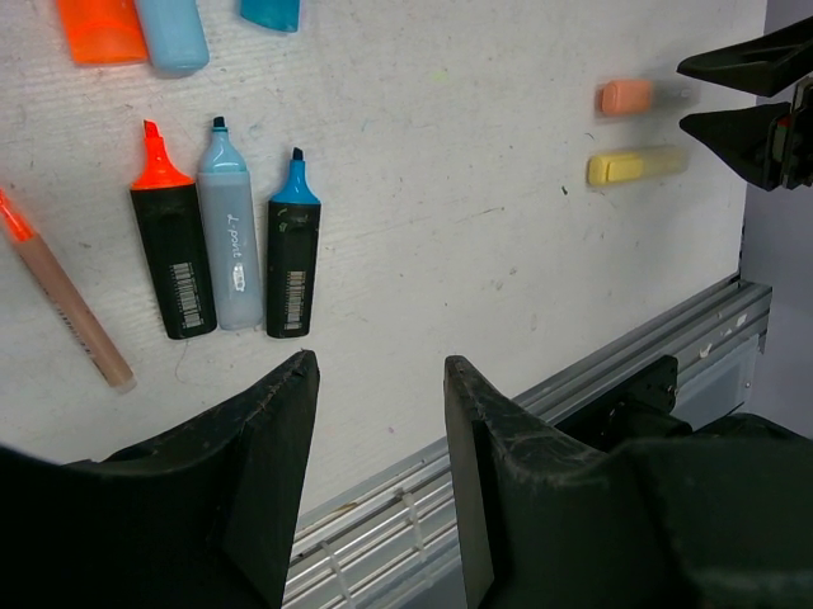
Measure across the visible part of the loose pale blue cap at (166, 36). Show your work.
Physical size ≈ 2.4 cm
Endpoints: (146, 42), (202, 27)
Apparent size = √((202 − 146)² + (42 − 27)²) = 58 px
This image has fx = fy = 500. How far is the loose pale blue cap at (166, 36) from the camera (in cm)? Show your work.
Depth = focal length × physical size / apparent size = 500 × 2.4 / 58 = 20.7 cm
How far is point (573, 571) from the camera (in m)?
0.050
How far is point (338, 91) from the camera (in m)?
0.262
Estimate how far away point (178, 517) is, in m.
0.061
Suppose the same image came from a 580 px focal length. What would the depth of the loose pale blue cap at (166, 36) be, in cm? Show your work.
Depth = focal length × physical size / apparent size = 580 × 2.4 / 58 = 24.0 cm
